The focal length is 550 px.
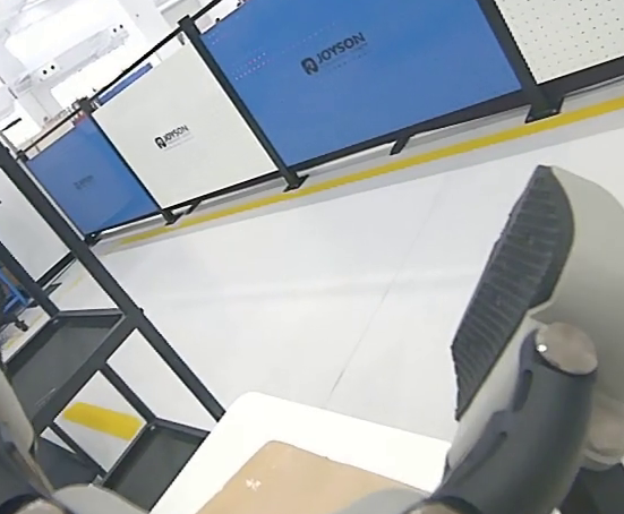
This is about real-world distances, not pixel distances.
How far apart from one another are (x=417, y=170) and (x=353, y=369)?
1.069m

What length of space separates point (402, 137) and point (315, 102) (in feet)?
1.484

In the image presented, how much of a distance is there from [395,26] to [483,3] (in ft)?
1.192

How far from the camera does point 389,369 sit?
1.595 m

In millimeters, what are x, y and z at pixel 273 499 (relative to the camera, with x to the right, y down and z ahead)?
(-30, 172, 427)

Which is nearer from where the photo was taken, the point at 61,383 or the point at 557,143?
the point at 61,383

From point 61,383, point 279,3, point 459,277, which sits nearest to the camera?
point 61,383

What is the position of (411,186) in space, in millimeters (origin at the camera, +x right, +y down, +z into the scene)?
(407, -267, 2343)

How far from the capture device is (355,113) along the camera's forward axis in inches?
102.05

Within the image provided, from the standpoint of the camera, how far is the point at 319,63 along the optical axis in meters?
2.479

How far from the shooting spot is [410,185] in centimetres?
236.0

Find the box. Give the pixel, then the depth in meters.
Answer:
(291, 473), 0.438 meters

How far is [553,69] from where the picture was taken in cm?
212.7

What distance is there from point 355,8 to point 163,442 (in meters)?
1.801

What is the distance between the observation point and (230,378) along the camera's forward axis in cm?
194.7

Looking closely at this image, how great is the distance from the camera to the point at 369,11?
2.215 m

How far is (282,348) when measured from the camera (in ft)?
6.341
